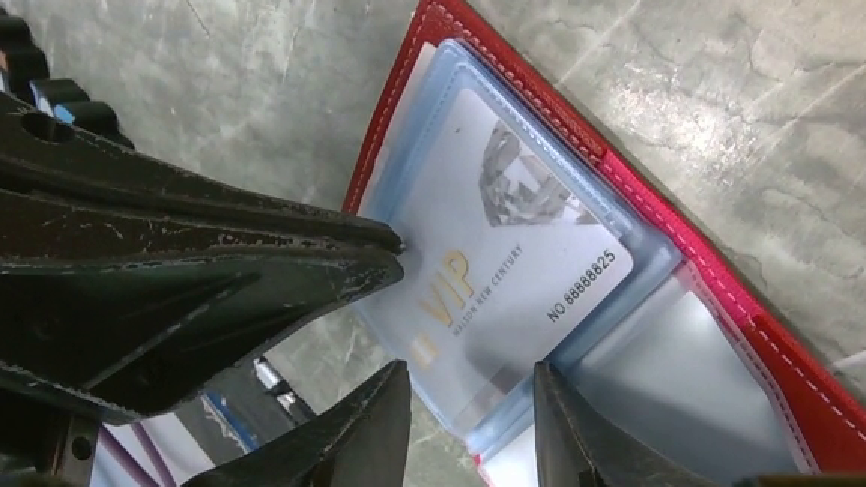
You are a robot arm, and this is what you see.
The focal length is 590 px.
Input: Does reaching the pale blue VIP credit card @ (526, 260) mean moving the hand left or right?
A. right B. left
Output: A.
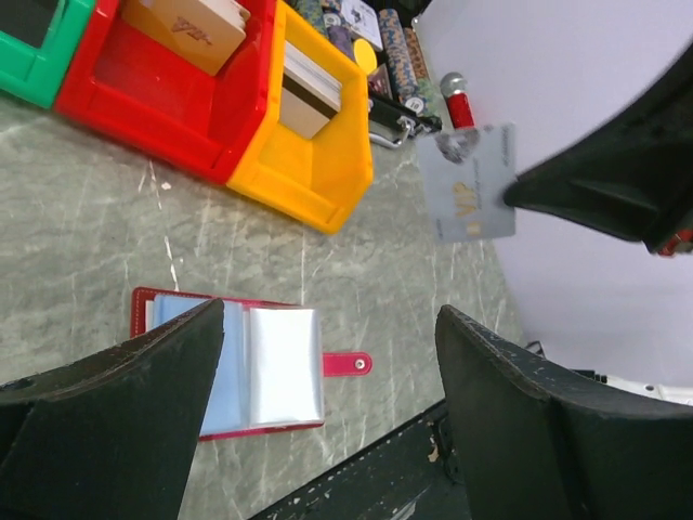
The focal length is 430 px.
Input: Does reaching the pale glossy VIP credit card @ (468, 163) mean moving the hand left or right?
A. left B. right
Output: B.
